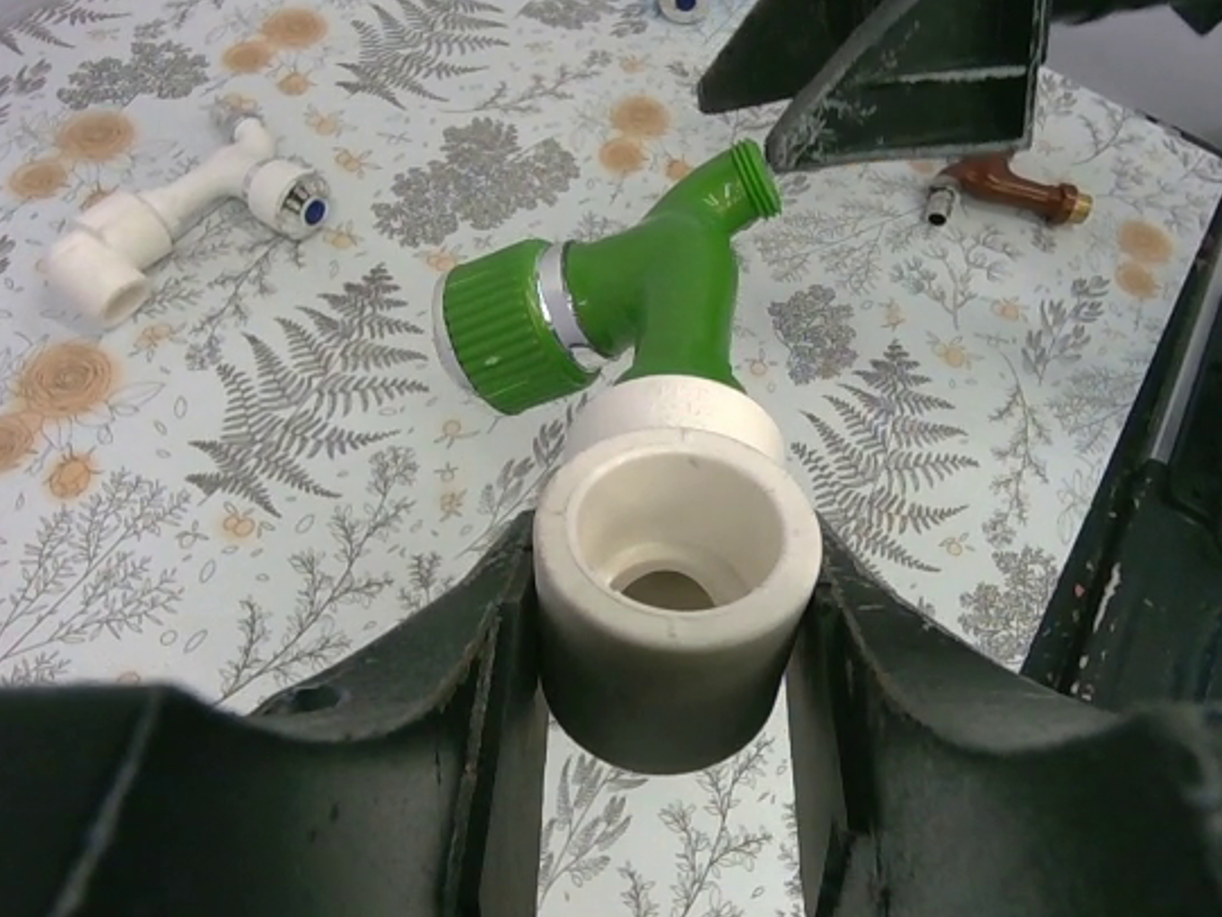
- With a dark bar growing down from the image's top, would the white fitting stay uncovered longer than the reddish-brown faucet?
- Yes
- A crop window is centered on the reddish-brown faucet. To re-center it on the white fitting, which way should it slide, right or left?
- Left
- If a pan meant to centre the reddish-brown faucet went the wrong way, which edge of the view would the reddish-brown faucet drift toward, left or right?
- Right
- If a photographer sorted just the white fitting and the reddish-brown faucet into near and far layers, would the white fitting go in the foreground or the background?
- The foreground
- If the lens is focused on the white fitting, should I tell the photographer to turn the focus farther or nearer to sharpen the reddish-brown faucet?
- Farther
